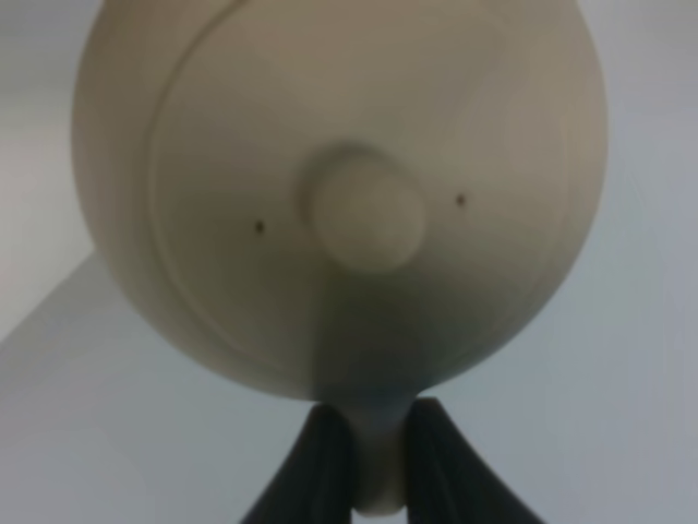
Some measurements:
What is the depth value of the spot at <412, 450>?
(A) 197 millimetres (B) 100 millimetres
(B) 100 millimetres
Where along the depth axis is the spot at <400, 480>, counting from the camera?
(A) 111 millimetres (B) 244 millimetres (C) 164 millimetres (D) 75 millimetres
(A) 111 millimetres
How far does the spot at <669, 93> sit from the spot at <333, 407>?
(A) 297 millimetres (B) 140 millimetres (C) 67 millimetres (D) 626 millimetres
(A) 297 millimetres
